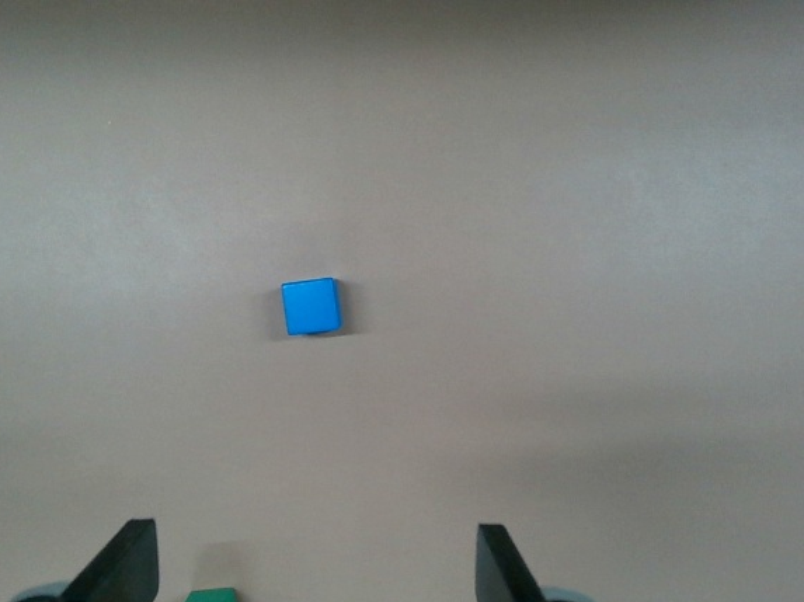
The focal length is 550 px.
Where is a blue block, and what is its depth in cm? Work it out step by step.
Location: (310, 305)
Endpoints: (284, 311), (342, 303)
Size in pixels = sqrt((342 - 284)^2 + (311 - 303)^2) = 59 px
Real size: about 5.6 cm
Depth = focal length * real size / size in pixels = 550 * 5.6 / 59 = 52.2 cm
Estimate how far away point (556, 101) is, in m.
0.535
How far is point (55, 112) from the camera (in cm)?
55.2
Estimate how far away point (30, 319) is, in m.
0.571
